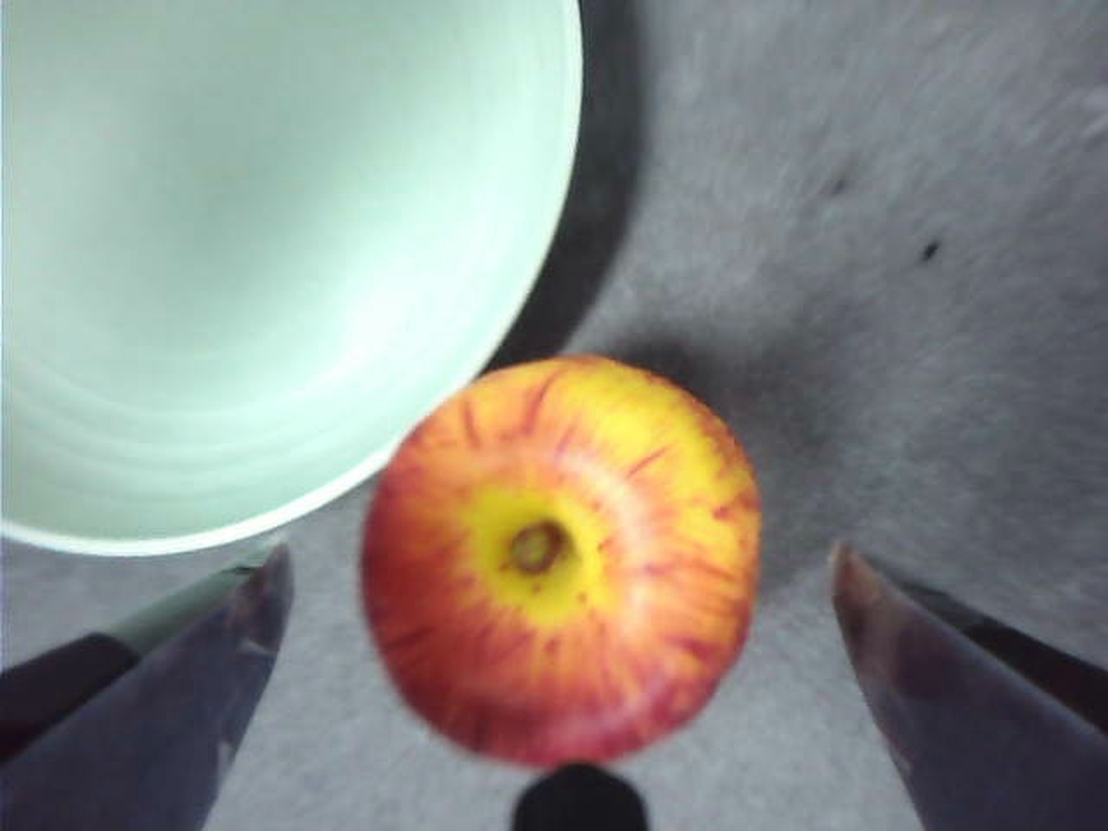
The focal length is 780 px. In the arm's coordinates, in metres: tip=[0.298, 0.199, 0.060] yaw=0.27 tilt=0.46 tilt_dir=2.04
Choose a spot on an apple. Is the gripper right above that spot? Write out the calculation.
Apple: at (558, 558)
Going straight down, the gripper lands at: (567, 563)
Gap right in the picture ≈ -0.001 m
Gap up in the picture ≈ 0.001 m
Picture right, in the arm's axes = (cos(yaw), sin(yaw)) = (cos(0.27), sin(0.27)) = (0.964, 0.267)
Picture up, in the arm's axes = (-sin(yaw), cos(yaw)) = (-0.267, 0.964)
Move = gap right × picture right + gap up × picture up = -0.001 × (0.964, 0.267) + 0.001 × (-0.267, 0.964) = (-0.001, 0.001) m
Target = tip + move = (0.298, 0.199) + (-0.001, 0.001) = (0.297, 0.200) m
Length of the move = √((-0.001)² + 0.001²) = 0.001 m
Lined up (within 0.02 m)? 0.001 < 0.02, so yes
